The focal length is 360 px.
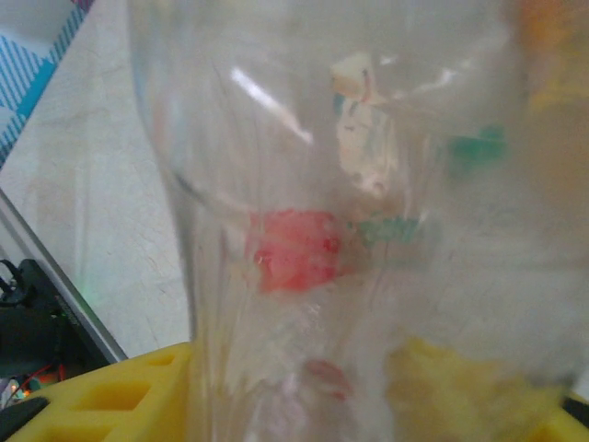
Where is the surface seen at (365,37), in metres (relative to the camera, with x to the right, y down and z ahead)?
(0.059, -0.144, 0.280)

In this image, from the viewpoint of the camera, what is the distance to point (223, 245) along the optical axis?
0.958 feet

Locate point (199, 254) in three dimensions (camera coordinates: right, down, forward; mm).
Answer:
(-78, 28, 311)

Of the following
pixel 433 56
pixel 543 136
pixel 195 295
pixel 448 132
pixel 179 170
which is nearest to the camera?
pixel 543 136

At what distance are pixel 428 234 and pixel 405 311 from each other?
0.170 ft

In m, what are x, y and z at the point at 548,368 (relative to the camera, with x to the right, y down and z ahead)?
(0.146, 0.083, 0.203)

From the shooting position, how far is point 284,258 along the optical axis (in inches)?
9.92

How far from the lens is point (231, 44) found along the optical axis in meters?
0.333

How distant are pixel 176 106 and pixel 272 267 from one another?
0.203 meters

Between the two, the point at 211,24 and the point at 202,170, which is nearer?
the point at 202,170

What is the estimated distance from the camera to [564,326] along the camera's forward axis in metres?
0.202

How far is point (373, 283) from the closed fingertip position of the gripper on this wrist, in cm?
15.1

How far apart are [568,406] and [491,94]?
0.198 metres

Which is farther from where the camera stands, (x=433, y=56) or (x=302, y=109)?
(x=302, y=109)

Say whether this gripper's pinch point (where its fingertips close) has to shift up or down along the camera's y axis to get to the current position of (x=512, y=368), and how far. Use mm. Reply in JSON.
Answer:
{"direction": "down", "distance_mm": 51}

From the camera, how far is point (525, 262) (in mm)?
209

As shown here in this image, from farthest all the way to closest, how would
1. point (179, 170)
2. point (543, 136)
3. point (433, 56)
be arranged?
point (179, 170)
point (433, 56)
point (543, 136)

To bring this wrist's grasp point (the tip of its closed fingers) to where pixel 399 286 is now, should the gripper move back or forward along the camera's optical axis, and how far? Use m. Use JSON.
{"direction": "forward", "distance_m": 0.136}

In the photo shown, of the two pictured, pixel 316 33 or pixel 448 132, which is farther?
pixel 316 33

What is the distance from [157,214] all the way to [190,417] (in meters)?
0.300

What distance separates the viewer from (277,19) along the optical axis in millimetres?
320

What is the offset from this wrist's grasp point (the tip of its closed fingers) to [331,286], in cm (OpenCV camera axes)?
(2.7, 0.9, 15.2)

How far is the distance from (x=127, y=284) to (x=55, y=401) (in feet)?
1.017

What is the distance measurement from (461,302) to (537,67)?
0.449ft

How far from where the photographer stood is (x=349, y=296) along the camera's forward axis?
24.2cm

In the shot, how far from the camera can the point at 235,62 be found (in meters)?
0.325

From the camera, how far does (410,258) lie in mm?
225
